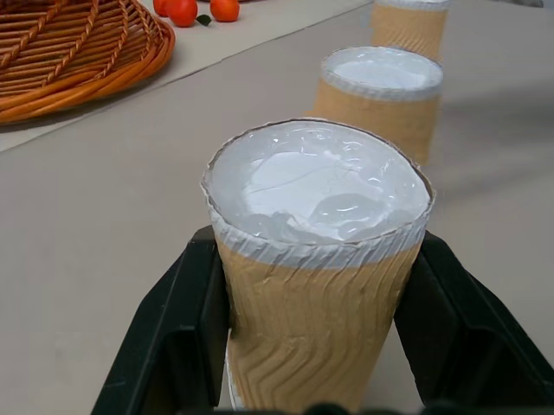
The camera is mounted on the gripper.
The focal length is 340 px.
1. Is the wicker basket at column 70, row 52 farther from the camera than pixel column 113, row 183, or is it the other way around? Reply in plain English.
The wicker basket at column 70, row 52 lies farther out.
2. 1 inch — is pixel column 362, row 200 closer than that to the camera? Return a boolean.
False
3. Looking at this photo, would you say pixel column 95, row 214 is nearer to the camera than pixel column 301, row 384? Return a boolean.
False
